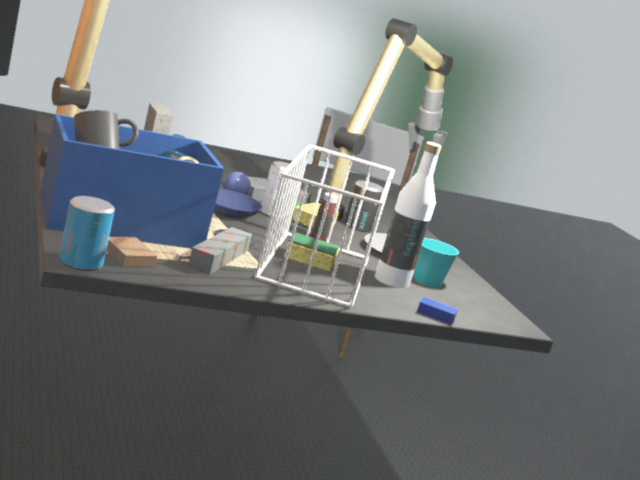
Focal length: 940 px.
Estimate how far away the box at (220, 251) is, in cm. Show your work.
True size: about 5.7 cm
Endpoints: (213, 237), (226, 263)
Size in pixels = sqrt((226 - 213)^2 + (263 - 237)^2) = 29 px
Distance = focal length * true size / size in pixels = 940 * 5.7 / 29 = 184.8 cm
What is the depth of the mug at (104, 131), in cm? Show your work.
True size: about 6.5 cm
Endpoints: (102, 145), (108, 111)
Size in pixels = sqrt((108 - 102)^2 + (145 - 111)^2) = 35 px
Distance = focal length * true size / size in pixels = 940 * 6.5 / 35 = 174.6 cm
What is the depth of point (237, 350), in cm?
345.1
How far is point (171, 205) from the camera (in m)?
1.785
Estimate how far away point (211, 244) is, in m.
1.765
